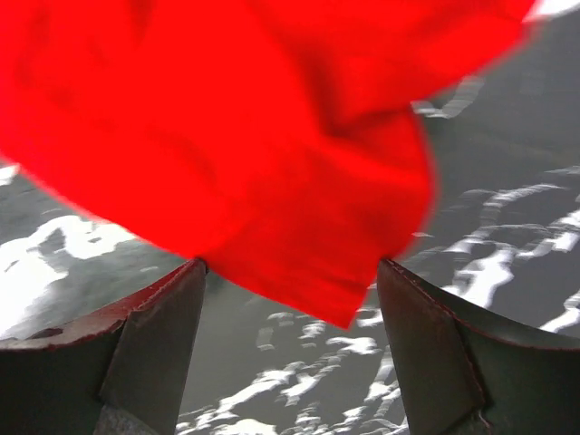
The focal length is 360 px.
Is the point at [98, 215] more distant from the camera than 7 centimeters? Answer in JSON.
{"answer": true}
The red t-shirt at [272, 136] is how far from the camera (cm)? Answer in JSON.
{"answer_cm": 13.2}
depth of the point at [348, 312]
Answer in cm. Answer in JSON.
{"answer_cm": 16.6}
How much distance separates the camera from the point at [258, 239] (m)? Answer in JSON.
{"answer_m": 0.148}
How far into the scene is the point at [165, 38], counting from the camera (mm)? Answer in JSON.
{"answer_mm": 118}
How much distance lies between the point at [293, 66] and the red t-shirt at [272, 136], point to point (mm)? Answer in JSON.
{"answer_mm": 25}
